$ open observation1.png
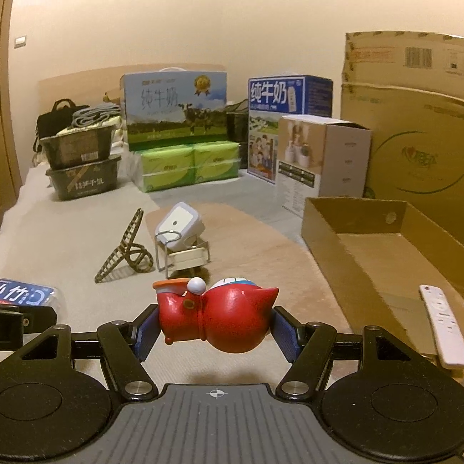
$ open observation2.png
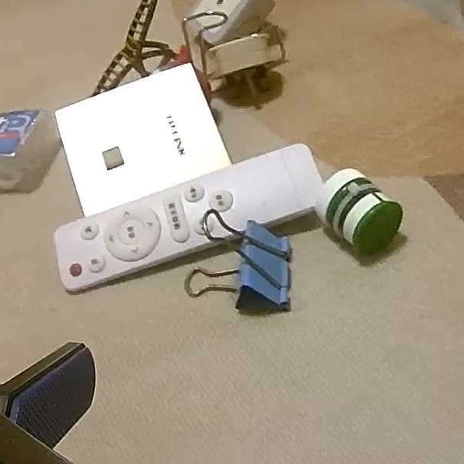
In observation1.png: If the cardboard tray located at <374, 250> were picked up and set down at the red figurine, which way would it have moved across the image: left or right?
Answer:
Left.
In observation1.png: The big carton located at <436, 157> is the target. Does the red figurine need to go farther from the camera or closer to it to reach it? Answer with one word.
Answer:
Farther.
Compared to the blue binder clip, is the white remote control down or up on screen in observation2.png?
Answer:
Up.
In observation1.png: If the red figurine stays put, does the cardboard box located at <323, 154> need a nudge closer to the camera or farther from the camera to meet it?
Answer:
Closer.
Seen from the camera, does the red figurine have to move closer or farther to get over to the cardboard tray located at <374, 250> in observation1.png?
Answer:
Farther.
